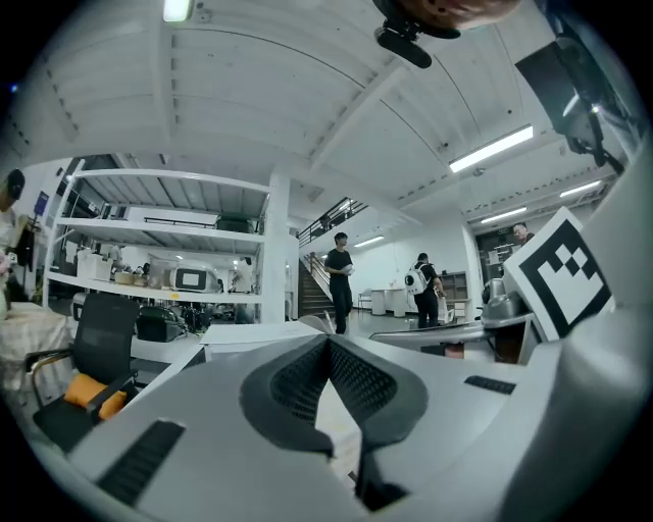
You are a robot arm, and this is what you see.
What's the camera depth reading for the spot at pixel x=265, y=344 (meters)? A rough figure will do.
about 0.4 m
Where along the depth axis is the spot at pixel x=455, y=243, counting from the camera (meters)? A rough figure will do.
about 2.9 m
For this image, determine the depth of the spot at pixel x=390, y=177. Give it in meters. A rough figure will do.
about 2.3 m
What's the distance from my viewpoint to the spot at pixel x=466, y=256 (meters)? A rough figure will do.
about 2.7 m
